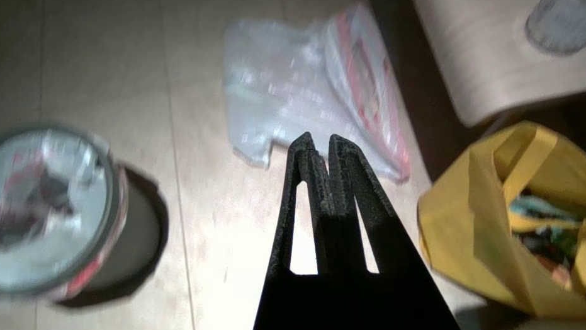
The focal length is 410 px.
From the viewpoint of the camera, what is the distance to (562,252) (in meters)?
0.605

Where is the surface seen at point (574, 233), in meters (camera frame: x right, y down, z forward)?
(0.408, 0.100, 0.580)

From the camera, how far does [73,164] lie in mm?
617

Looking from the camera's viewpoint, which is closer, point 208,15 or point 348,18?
point 348,18

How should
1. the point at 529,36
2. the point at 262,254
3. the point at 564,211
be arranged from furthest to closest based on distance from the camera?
1. the point at 262,254
2. the point at 564,211
3. the point at 529,36

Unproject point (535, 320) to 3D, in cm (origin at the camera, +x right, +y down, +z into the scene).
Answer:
(37.9, 24.2, 62.6)

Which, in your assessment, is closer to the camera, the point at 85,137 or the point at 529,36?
the point at 529,36

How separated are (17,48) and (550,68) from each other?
3.720 feet

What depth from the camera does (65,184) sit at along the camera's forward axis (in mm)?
629

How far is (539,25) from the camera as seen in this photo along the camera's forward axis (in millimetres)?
458

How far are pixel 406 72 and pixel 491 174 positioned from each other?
1.572 ft

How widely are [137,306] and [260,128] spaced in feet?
1.390

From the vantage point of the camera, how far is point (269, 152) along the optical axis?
85.7 centimetres

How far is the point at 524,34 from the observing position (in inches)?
19.05

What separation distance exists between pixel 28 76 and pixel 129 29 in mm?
267

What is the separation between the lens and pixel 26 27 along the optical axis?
3.344 ft

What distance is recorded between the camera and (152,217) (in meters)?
0.779

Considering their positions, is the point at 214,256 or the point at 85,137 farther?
the point at 214,256

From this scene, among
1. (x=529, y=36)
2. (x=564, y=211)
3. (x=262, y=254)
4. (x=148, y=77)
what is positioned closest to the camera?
(x=529, y=36)

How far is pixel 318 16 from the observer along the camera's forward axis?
986mm

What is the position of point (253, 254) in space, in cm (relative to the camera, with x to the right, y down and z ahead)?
(-7.8, 17.8, 81.2)

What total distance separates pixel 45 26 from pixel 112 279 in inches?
27.39

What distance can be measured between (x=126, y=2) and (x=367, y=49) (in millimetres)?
636
